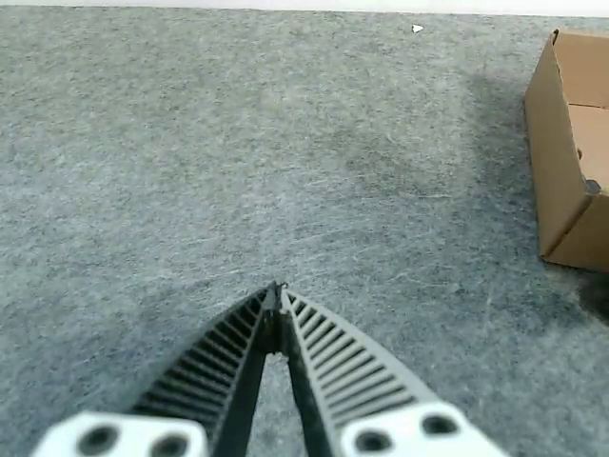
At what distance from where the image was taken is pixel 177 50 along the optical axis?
1.199 feet

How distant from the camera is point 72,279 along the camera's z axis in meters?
0.224

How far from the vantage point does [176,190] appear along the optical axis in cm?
26.2

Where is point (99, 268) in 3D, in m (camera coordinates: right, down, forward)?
(-0.108, 0.021, 0.228)

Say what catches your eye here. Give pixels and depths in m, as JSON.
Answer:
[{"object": "box", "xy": [561, 162], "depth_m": 0.220}]

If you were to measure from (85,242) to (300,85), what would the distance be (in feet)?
0.625

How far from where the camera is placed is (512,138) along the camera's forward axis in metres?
0.286

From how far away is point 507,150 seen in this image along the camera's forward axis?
0.916 ft

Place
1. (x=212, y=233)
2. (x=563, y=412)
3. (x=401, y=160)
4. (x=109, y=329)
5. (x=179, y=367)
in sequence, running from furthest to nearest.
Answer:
(x=401, y=160) > (x=212, y=233) > (x=109, y=329) > (x=563, y=412) > (x=179, y=367)

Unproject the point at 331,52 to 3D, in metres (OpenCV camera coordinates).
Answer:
(0.023, -0.147, 0.359)

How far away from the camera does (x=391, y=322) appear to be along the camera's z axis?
0.204 m

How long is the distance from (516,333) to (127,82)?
31.9cm

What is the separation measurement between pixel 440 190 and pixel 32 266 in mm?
232

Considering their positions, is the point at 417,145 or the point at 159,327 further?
the point at 417,145

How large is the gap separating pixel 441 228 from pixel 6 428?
8.89 inches

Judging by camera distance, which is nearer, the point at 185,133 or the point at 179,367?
the point at 179,367

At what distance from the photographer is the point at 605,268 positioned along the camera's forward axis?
213 millimetres

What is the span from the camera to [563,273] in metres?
0.219
